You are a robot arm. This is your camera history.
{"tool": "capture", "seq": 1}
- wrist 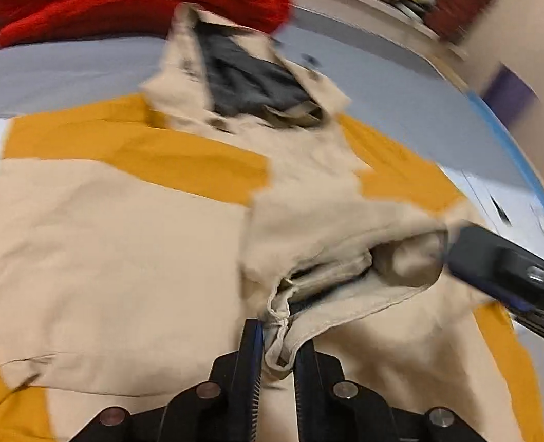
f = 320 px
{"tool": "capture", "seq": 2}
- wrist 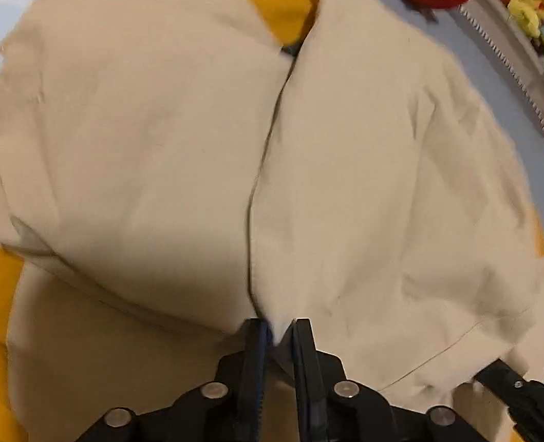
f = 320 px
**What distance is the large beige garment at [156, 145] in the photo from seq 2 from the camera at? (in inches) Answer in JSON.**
{"result_in": 4.3}

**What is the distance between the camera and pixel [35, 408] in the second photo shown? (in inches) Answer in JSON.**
{"result_in": 3.0}

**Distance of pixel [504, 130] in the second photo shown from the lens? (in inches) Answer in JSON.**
{"result_in": 17.9}

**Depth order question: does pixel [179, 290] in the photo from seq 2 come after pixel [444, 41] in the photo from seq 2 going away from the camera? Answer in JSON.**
{"result": false}

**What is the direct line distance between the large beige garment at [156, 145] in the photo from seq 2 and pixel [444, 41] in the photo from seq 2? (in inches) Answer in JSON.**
{"result_in": 22.3}

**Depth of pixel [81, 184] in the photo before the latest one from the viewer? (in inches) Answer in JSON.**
{"result_in": 8.3}

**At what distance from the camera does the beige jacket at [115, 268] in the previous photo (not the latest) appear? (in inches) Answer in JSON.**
{"result_in": 8.2}

